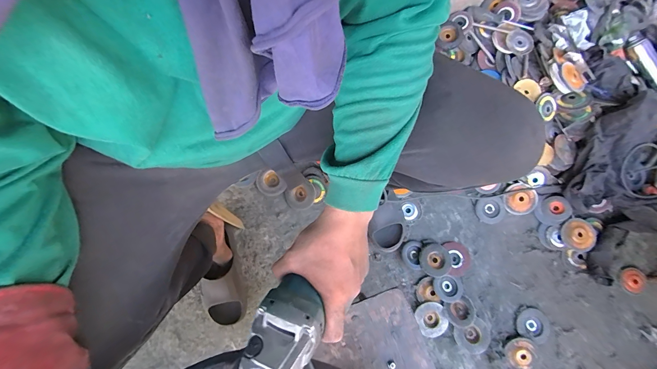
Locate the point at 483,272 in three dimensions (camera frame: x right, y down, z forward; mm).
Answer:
(463, 262, 856)

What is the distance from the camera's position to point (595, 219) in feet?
2.901

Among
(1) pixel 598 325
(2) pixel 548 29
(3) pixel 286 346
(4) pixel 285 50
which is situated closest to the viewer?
(4) pixel 285 50

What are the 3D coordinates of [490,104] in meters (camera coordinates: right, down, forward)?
(0.185, -0.092, 0.328)

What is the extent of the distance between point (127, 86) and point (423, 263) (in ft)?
2.701

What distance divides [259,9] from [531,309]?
1031mm

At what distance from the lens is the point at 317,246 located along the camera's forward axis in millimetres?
306

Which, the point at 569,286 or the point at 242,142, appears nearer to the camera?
the point at 242,142

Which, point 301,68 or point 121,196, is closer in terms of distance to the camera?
point 301,68

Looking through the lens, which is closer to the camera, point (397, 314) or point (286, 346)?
point (286, 346)

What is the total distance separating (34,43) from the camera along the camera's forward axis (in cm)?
16.9

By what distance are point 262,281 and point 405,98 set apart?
0.733 meters

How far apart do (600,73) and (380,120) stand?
39.38 inches

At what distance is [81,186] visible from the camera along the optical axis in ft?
1.046

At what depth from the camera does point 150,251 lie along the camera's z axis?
0.354 metres

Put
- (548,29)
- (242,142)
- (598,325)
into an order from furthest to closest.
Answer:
(548,29)
(598,325)
(242,142)

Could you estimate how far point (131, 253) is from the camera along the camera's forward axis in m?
0.339

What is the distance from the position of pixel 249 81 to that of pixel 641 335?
1.253 metres

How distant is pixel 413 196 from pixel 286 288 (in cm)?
67.9

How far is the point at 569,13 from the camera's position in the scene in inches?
36.38

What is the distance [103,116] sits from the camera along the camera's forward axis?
0.710ft

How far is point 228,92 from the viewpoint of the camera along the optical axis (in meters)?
0.223

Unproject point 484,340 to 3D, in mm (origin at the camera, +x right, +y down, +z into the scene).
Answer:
(436, 437, 800)
